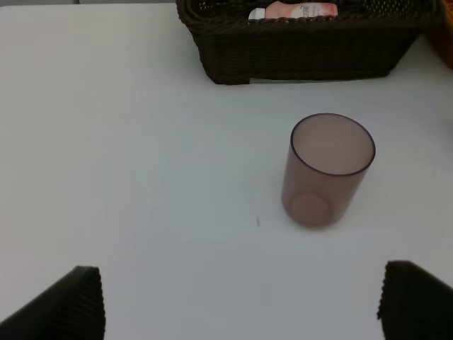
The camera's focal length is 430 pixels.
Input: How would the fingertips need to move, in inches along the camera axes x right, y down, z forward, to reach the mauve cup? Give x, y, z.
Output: (3.5, -2.0, 10.4)
